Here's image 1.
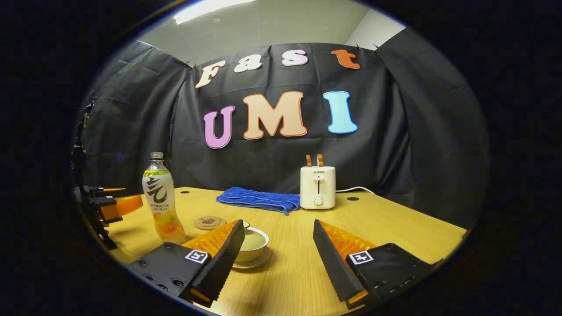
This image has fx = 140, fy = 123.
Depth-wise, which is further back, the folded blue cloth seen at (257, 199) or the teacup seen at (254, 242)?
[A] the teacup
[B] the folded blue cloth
B

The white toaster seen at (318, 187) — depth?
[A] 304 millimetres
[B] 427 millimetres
B

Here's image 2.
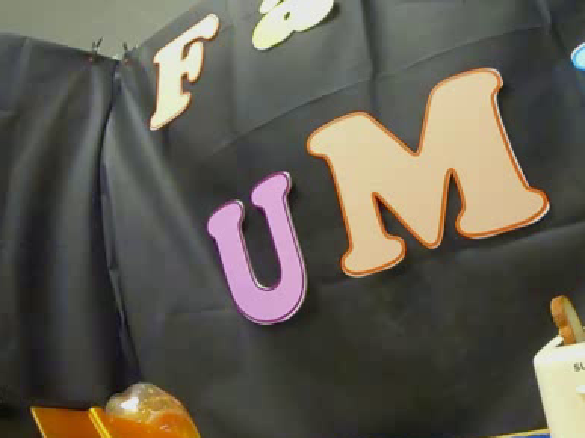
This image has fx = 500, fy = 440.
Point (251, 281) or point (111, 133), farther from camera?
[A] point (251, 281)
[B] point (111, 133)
B

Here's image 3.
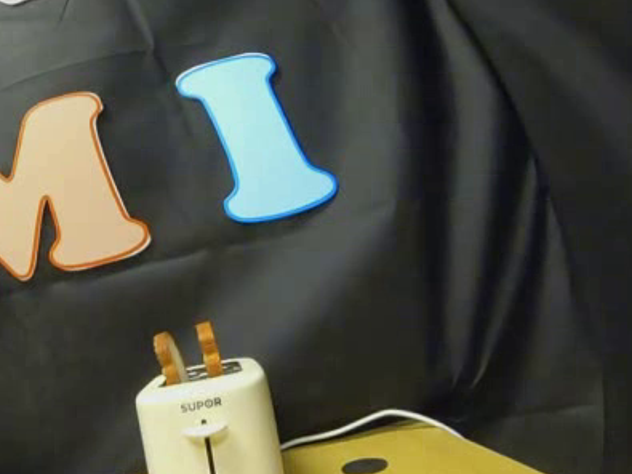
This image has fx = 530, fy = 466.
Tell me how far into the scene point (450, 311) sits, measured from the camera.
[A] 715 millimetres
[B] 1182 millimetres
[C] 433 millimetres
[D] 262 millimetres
A

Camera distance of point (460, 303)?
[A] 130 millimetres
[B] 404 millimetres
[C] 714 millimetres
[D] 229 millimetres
C

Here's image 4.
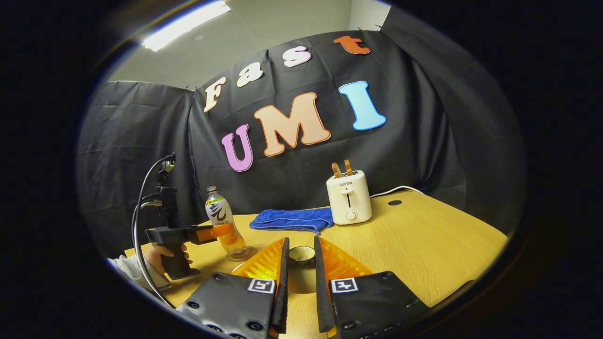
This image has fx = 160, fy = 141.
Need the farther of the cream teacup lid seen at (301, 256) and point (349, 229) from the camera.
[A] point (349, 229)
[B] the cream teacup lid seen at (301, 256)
A

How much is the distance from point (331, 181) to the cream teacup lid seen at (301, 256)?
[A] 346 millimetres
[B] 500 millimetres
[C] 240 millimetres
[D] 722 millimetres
A

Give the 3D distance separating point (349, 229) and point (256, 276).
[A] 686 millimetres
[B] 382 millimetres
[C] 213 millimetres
B

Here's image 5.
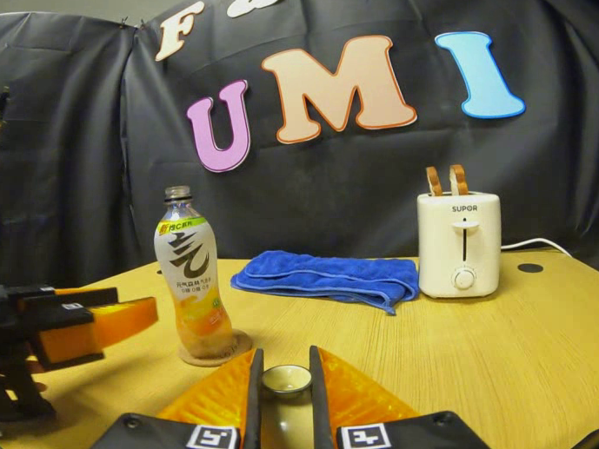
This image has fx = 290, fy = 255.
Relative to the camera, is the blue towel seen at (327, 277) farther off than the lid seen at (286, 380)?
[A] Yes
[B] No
A

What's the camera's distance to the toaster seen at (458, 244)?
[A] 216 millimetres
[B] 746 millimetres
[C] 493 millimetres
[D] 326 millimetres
D

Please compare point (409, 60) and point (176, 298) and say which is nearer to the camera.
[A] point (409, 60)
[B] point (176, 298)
B

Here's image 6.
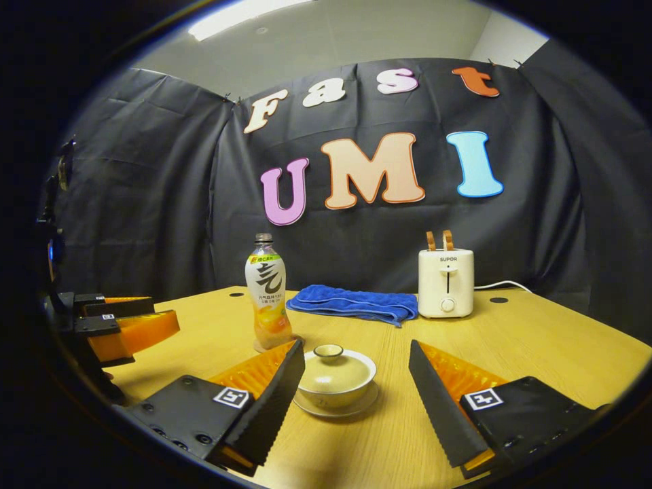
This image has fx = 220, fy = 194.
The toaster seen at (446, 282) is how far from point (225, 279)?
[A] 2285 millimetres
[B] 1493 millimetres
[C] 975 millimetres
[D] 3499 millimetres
C

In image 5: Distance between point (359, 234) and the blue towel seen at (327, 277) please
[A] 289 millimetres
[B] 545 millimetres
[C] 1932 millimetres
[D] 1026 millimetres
A

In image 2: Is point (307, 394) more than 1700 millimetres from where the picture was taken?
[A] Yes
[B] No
B

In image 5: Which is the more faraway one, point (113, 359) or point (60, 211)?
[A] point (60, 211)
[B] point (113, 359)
A

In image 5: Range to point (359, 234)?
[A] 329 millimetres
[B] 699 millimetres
B

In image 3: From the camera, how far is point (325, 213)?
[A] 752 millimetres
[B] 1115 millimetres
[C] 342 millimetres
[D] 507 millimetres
A

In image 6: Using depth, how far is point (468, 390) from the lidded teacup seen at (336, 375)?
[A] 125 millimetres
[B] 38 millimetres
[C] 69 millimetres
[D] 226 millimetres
A

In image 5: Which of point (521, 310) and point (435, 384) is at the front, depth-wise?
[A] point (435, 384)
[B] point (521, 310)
A

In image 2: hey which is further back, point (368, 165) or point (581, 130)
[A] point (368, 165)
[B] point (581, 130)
A

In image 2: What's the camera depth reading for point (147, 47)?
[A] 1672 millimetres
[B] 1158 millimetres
A

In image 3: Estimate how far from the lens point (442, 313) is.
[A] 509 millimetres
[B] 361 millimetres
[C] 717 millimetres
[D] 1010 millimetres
C

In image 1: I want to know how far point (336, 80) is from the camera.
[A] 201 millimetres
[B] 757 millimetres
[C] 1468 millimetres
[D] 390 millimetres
B

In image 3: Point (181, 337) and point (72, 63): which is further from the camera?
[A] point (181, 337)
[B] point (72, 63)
B

